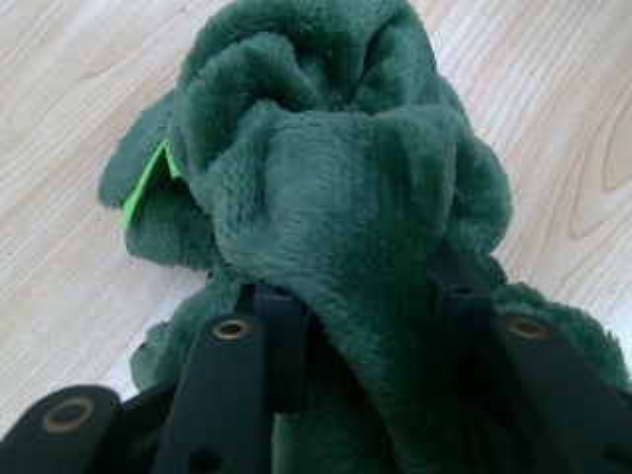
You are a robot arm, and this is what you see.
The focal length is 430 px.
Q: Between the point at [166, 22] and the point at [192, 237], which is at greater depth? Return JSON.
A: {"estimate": "point at [166, 22]"}
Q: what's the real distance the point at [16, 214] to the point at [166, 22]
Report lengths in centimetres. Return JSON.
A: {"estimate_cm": 11.4}
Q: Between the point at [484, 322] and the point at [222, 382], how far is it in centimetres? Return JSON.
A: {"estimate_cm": 4.7}
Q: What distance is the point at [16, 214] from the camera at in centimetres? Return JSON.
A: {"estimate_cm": 18.7}
